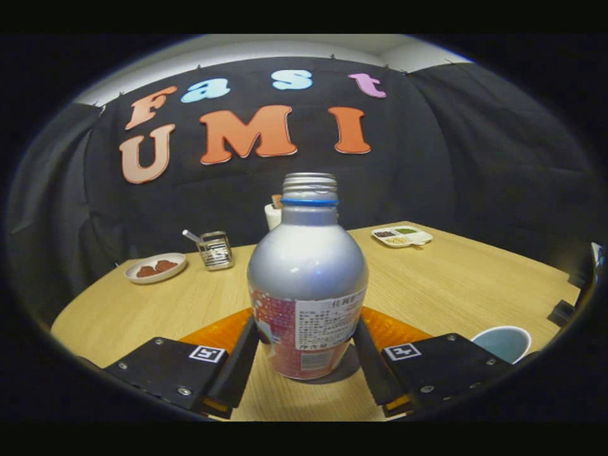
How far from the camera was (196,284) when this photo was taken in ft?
1.268

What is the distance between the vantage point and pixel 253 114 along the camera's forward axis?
1.991 ft

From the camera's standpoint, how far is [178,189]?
0.635 m

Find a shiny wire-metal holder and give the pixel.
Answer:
(215, 249)

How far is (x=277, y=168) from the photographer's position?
670 mm

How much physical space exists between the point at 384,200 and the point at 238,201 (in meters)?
0.534

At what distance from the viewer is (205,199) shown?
66.2 centimetres

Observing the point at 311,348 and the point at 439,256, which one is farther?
the point at 439,256

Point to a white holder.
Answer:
(272,216)

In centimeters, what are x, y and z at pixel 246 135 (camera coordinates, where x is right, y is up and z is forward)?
(-19.4, 36.6, 62.4)

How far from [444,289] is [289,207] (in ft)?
1.020

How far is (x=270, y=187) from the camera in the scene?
68.2 centimetres

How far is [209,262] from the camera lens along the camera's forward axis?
1.447 ft

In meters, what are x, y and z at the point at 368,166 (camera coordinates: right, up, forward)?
(0.236, 0.258, 0.707)

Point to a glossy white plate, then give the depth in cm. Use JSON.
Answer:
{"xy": [155, 268], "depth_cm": 46.1}

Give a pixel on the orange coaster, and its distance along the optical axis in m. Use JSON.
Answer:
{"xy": [394, 329], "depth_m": 0.090}

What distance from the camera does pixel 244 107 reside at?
1.947 feet

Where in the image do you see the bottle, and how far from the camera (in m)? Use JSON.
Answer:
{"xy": [307, 278], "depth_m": 0.082}

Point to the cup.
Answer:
(501,342)

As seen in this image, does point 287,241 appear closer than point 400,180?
Yes

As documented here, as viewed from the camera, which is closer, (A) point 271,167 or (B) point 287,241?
(B) point 287,241

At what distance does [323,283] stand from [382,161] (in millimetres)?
756

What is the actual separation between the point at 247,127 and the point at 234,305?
2.069 feet
